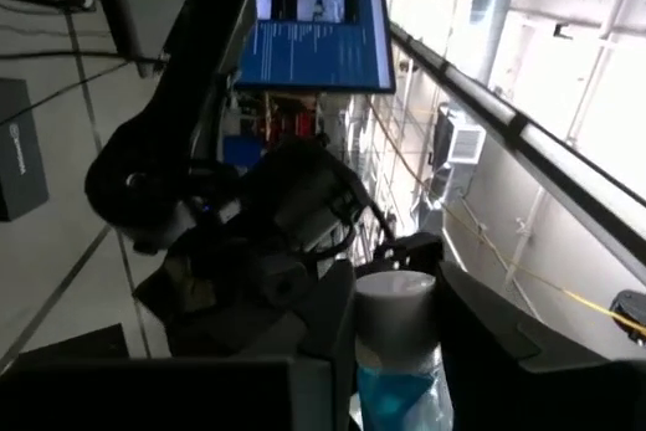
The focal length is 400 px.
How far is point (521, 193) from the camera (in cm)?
329.9
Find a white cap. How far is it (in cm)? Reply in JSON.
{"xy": [396, 326], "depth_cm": 9.1}
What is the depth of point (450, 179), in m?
4.05
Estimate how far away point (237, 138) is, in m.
6.44
